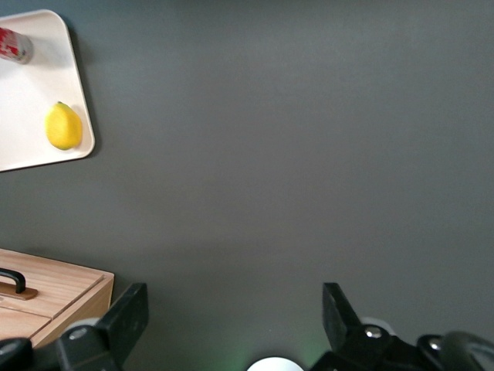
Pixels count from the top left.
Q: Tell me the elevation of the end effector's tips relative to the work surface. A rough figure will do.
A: 17 inches.
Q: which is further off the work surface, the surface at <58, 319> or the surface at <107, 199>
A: The surface at <58, 319>.
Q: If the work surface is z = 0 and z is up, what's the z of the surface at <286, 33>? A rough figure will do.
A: 0 inches.
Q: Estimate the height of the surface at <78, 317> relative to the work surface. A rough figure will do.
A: 5 inches.
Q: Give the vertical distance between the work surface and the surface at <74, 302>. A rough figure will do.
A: 4 inches.
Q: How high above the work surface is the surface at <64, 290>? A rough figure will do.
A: 4 inches.
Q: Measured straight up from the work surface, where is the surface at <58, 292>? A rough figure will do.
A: 4 inches.
